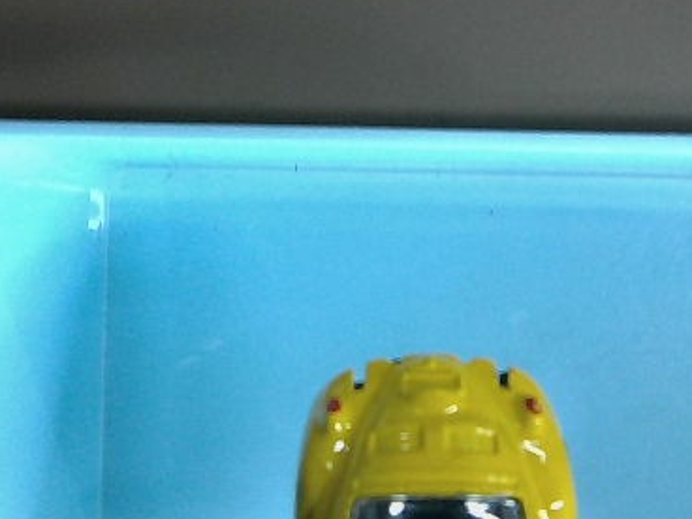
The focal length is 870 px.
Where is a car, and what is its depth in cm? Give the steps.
Pixel: (437, 495)
Edges: (298, 480), (572, 480)
Size in the image = 572 - 298 = 274 px
Actual size ≈ 4.7 cm
Distance = focal length · actual size / size in the image = 870 · 4.7 / 274 = 14.9 cm
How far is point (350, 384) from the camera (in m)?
0.159
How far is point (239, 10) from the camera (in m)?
0.316
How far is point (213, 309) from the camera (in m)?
0.312
